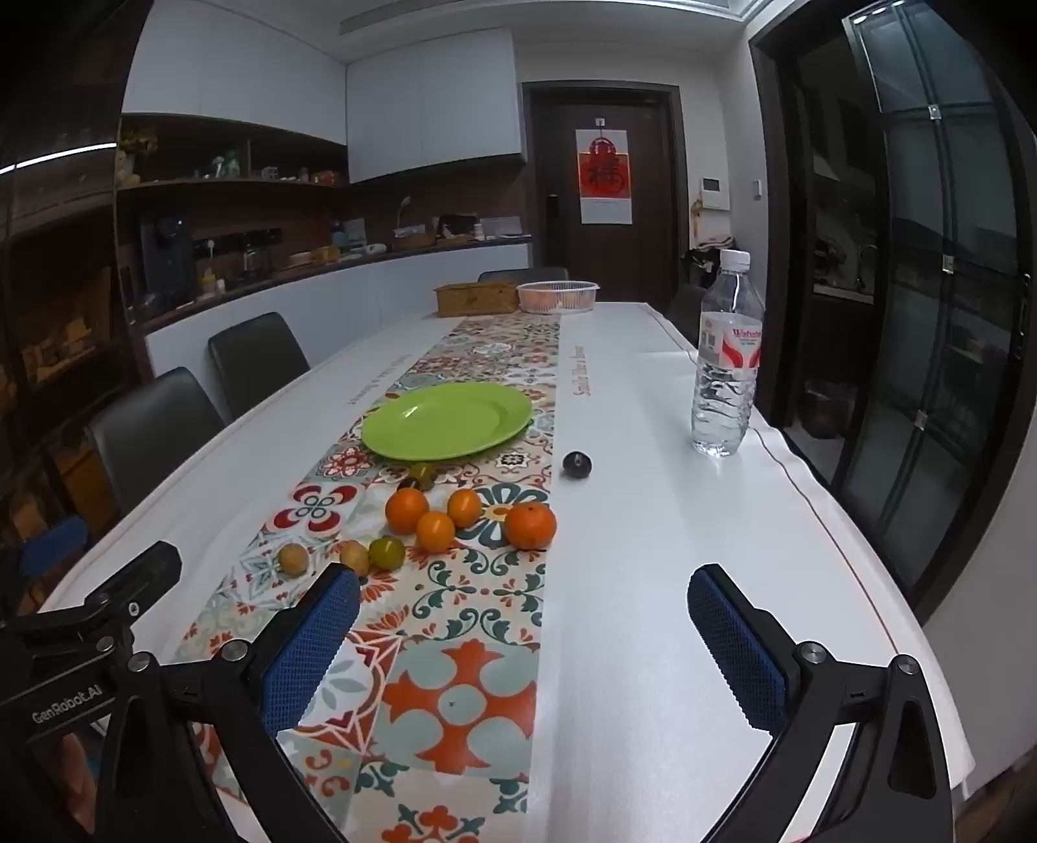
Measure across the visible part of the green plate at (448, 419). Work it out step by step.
True size ~ 21.6 cm
Opposite edges: (362, 437), (531, 406)
Size in pixels = sqrt((531 - 362)**2 + (437 - 406)**2) = 172 px
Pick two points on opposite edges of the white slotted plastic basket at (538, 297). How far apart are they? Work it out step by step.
True size ~ 23.4 cm
Opposite edges: (519, 297), (595, 297)
Size in pixels = 595 - 519 = 76 px
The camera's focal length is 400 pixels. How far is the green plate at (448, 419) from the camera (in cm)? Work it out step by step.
Depth = focal length * true size / size in pixels = 400 * 21.6 / 172 = 50.2 cm
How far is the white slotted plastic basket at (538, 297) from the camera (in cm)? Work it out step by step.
Depth = focal length * true size / size in pixels = 400 * 23.4 / 76 = 123.2 cm
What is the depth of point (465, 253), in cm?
200.0
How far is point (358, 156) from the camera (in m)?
1.709
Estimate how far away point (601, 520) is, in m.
0.335
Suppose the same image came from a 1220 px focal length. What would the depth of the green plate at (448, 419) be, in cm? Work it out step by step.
Depth = focal length * true size / size in pixels = 1220 * 21.6 / 172 = 153.2 cm
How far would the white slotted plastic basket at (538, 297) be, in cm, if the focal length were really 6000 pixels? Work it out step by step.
Depth = focal length * true size / size in pixels = 6000 * 23.4 / 76 = 1847.4 cm
